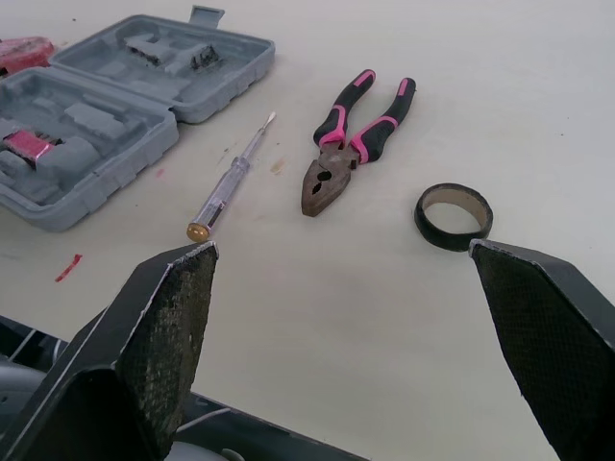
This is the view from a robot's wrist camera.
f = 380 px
What width must the gripper clear to close on the dark tape roll? (in centimetres) Just the number.
4.1
What is the distance between the camera and the dark tape roll? (in centimetres) Just the number.
22.1
